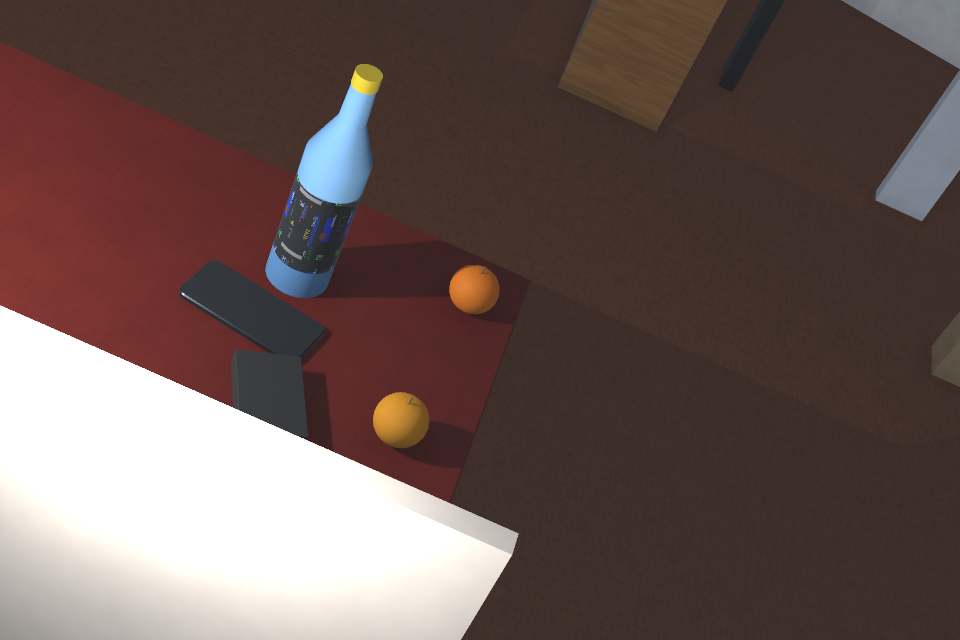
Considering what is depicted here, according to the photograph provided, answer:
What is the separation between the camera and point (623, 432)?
9.196ft

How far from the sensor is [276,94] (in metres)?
3.177

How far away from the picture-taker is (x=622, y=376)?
2916 mm

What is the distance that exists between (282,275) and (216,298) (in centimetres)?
8.4

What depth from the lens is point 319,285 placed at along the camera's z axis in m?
1.683

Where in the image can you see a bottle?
[325, 194]

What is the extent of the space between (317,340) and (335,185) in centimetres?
18.4

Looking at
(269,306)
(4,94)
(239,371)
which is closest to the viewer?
(239,371)

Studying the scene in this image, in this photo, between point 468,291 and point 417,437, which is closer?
point 417,437

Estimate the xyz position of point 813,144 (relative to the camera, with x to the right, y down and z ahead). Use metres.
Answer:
(0.879, -0.463, 3.820)

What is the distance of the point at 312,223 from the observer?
160.7 centimetres

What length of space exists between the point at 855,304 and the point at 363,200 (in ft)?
3.901

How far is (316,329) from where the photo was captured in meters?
1.646

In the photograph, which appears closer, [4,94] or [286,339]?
[286,339]

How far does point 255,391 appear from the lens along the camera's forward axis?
60.19 inches

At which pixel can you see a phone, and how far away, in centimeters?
(251, 310), 163.2 centimeters

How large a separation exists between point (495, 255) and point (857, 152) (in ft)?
4.311

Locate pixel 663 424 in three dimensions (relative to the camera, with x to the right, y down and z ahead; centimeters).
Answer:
(36.2, 20.6, 285.8)

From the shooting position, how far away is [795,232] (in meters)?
3.497
